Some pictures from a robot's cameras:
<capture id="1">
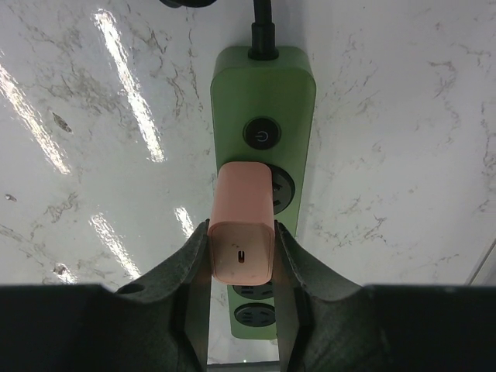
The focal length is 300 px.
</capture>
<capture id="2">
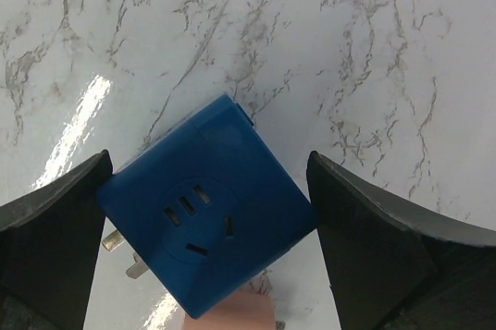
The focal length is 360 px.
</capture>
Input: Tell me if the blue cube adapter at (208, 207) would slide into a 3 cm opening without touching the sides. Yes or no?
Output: No
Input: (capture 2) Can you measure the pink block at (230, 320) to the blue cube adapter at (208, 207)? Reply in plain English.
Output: 8 cm or so.
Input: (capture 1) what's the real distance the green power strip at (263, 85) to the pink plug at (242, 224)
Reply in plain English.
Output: Around 6 cm.
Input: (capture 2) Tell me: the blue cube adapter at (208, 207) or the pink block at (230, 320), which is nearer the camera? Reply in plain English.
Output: The blue cube adapter, I think.
